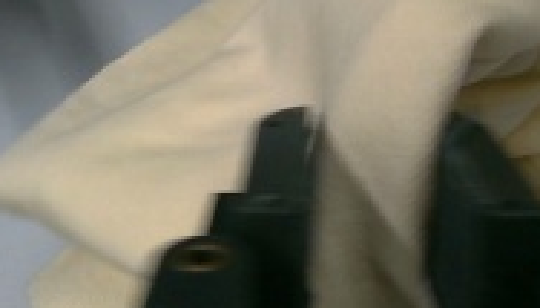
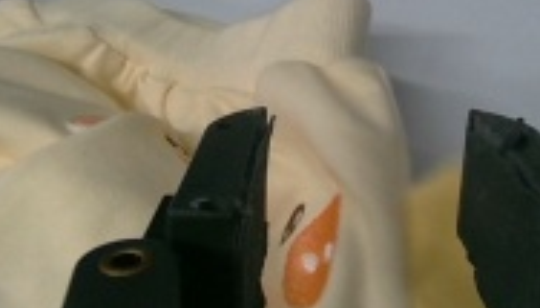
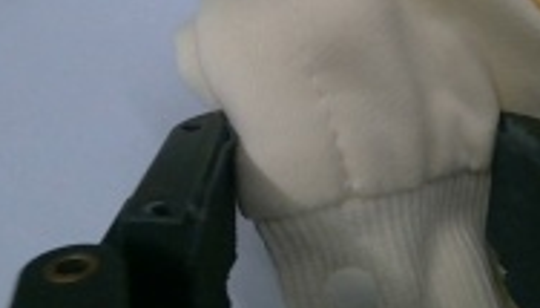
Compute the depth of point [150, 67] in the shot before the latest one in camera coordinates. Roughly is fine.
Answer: Around 22 centimeters
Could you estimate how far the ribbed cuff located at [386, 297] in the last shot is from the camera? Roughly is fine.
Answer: Around 9 centimeters
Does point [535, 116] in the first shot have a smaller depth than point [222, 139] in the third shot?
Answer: No
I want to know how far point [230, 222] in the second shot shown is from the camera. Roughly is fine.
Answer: Around 7 centimeters
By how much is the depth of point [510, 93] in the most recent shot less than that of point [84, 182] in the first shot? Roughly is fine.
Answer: 4 centimeters
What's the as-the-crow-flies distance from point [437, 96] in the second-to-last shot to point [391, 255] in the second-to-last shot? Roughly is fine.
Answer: Around 9 centimeters
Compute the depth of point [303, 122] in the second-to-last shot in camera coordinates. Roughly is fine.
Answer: Around 16 centimeters
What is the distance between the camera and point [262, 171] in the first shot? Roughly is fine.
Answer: Around 8 centimeters
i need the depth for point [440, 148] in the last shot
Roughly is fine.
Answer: Around 9 centimeters
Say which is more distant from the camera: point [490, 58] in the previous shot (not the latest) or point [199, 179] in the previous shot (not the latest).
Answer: Point [490, 58] in the previous shot (not the latest)
